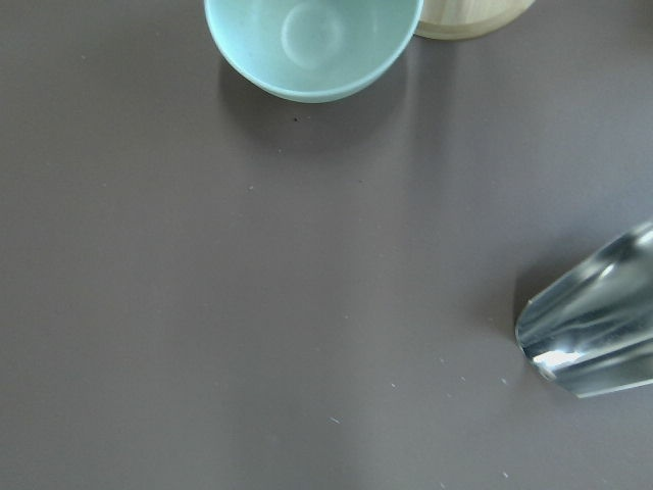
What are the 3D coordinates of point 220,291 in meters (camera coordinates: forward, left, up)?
(0.339, 0.077, -0.034)

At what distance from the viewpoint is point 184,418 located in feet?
1.10

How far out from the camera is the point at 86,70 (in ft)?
1.16

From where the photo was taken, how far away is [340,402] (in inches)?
12.96

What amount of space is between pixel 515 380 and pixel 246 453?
0.635ft

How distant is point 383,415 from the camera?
1.072 ft

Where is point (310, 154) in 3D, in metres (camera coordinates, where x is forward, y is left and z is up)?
(0.340, 0.012, 0.064)

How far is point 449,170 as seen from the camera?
33.3 centimetres

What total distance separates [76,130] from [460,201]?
288mm

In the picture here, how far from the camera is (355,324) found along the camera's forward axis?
13.05 inches

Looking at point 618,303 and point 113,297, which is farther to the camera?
point 113,297

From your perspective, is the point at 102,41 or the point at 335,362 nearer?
the point at 335,362

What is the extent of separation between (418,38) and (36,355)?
1.187 feet

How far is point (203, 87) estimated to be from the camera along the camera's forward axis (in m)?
0.35

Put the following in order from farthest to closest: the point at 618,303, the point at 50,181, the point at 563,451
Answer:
1. the point at 50,181
2. the point at 563,451
3. the point at 618,303

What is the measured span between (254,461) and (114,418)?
0.347 feet

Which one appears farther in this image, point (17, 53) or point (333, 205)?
point (17, 53)

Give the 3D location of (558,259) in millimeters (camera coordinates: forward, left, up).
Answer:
(324, -159, -11)

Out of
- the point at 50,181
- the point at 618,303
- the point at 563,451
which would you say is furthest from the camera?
the point at 50,181

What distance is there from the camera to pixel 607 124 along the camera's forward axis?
32.7cm

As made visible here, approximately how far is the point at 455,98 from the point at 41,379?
1.187 ft

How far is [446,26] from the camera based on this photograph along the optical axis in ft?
1.09

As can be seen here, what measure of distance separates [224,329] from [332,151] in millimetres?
149
